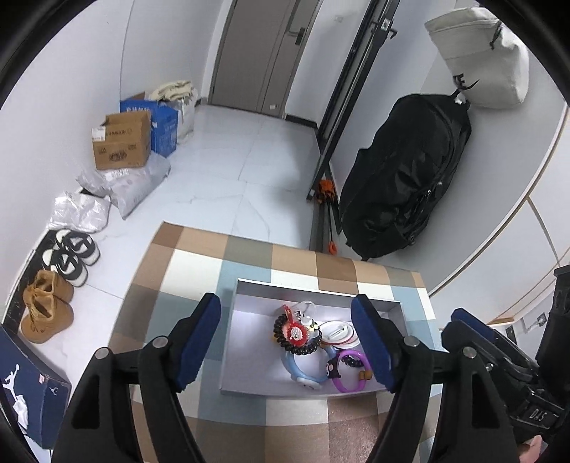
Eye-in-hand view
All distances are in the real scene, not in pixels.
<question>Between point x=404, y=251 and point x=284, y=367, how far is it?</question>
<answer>491 millimeters.</answer>
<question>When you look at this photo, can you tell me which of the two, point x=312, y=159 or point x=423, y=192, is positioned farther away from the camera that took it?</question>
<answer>Point x=312, y=159.</answer>
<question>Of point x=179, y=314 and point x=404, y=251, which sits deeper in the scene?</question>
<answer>Point x=404, y=251.</answer>
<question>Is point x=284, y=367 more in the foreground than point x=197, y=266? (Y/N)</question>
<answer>Y.</answer>
